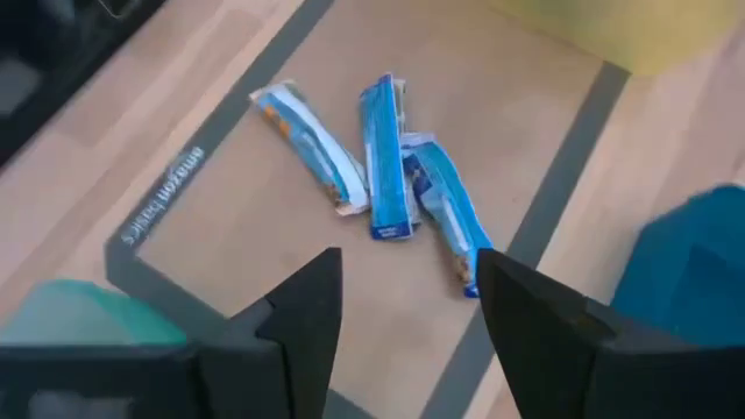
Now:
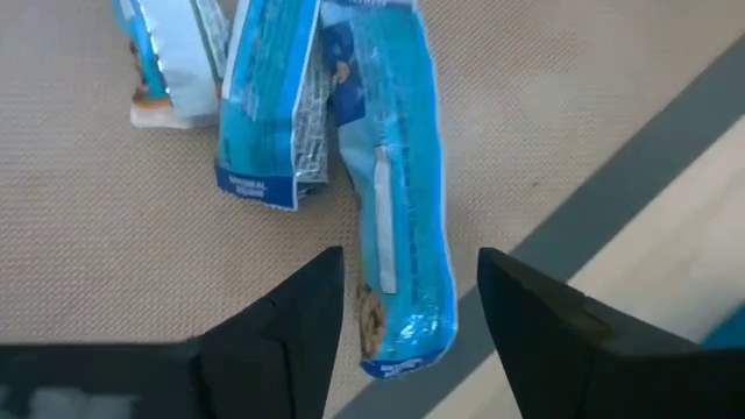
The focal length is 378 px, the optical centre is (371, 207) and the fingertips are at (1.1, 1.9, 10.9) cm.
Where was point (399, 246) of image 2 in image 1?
[464, 231]
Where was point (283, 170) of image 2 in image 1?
[403, 218]
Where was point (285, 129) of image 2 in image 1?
[402, 200]
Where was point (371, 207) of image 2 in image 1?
[446, 220]
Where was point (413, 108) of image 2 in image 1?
[450, 178]
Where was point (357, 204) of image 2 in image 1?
[436, 226]
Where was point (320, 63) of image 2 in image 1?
[405, 172]
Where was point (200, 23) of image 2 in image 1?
[356, 170]
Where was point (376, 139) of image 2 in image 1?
[440, 193]
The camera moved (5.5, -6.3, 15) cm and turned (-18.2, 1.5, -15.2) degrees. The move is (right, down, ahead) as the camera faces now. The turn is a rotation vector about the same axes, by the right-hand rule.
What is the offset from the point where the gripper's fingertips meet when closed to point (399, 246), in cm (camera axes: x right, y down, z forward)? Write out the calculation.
In image 1: (464, 231)
Lens distortion: small
With the camera's turn undone = (464, 231) rotated by (18.2, -1.5, 15.2) degrees = (462, 134)
Parallax in y = 134 - 246 = -112 px
Pixels from centre = 134 - 207 = -73 px
Depth = (focal length × move down - pixels from centre × move ahead) / parallax = (378 × (-6.3) - (-73) × 15) / (-112) = (-2381.4 - (-1095)) / (-112) = -1286.4 / (-112) = 11.5 cm
Right of the camera = (x - centre x) × depth / focal length = (399 - 371) × 11.5 / 378 = 0.9 cm
Down from the camera = (y - centre y) × depth / focal length = (246 - 207) × 11.5 / 378 = 1.2 cm
From the fingertips = (right, down, depth) - fingertips = (0.9, 1.2, 11.5) - (1.1, 1.9, 10.9) = (-0.2, -0.7, 0.6) cm
Between the fingers? maybe
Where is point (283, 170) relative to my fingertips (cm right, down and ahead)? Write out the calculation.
In image 1: (403, 218)
Lens distortion: small
With the camera's turn undone = (403, 218) rotated by (18.2, -1.5, 15.2) degrees = (406, 104)
Parallax in x = 406 - 283 = 123 px
Pixels from centre = 406 - 371 = 35 px
Depth = (focal length × move right - pixels from centre × move ahead) / parallax = (378 × 5.5 - 35 × 15) / 123 = (2079 - 525) / 123 = 1554 / 123 = 12.6 cm
Right of the camera = (x - centre x) × depth / focal length = (283 - 371) × 12.6 / 378 = -2.9 cm
Down from the camera = (y - centre y) × depth / focal length = (170 - 207) × 12.6 / 378 = -1.2 cm
From the fingertips = (right, down, depth) - fingertips = (-2.9, -1.2, 12.6) - (1.1, 1.9, 10.9) = (-4.0, -3.1, 1.7) cm
Between the fingers? no
